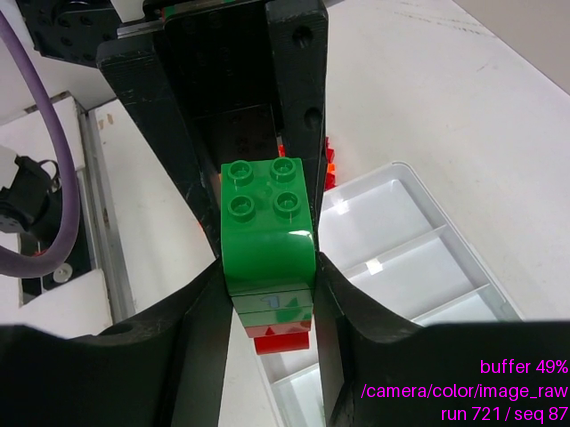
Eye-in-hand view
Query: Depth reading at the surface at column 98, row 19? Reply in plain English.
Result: Somewhere near 194mm.
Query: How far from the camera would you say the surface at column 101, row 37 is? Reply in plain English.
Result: Estimated at 203mm.
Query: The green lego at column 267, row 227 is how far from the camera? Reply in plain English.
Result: Roughly 123mm from the viewpoint.
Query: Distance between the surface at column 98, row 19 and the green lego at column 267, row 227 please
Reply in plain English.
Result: That's roughly 167mm.
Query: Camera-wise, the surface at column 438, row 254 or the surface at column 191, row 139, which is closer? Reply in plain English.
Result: Closer: the surface at column 191, row 139
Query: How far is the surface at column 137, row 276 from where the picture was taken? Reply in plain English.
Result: 496mm or so.
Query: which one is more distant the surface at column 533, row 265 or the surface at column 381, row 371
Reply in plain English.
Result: The surface at column 533, row 265 is more distant.
